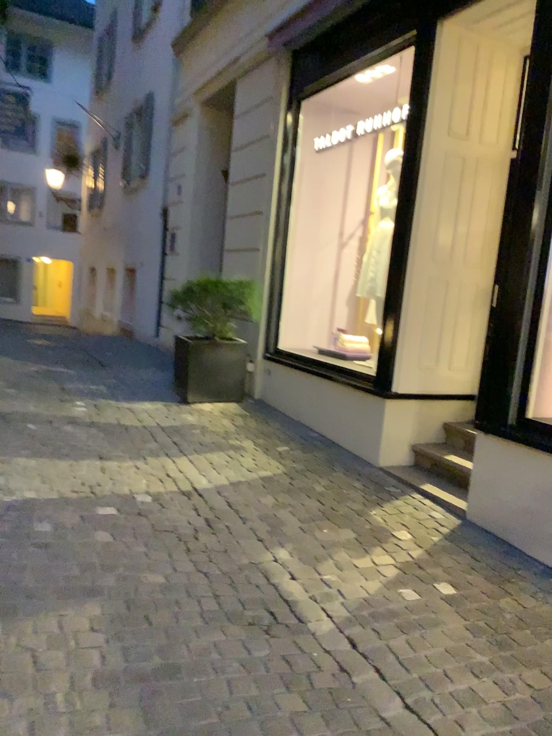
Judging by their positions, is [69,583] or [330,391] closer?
[69,583]

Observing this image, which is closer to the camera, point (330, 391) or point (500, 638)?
point (500, 638)

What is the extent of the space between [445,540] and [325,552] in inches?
27.7

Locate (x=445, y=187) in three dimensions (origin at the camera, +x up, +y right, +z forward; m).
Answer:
(1.25, 1.23, 4.40)

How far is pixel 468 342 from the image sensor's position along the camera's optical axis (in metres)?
4.77

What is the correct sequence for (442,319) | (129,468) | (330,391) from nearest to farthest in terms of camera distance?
(129,468) < (442,319) < (330,391)

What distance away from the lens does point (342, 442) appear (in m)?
4.71

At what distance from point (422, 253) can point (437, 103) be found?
1.04 metres

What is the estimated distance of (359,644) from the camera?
92.3 inches

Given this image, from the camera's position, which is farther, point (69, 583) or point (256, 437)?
point (256, 437)

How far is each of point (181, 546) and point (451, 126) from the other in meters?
3.40

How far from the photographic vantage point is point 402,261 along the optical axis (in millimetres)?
4332

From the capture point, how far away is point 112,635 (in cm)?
212

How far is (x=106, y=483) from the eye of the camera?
3543 mm

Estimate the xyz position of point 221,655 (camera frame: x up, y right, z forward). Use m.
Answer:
(-1.03, -0.19, 2.13)

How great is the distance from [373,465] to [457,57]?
295 centimetres

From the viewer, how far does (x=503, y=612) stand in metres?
2.63

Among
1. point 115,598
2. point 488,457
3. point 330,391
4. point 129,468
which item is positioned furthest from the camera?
point 330,391

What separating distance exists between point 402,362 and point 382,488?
0.98m

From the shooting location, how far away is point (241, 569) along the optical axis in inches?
110

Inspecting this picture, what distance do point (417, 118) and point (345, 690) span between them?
3.64 meters

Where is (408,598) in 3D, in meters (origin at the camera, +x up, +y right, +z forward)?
(-1.05, 0.59, 2.69)

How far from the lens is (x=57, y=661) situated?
1938 mm
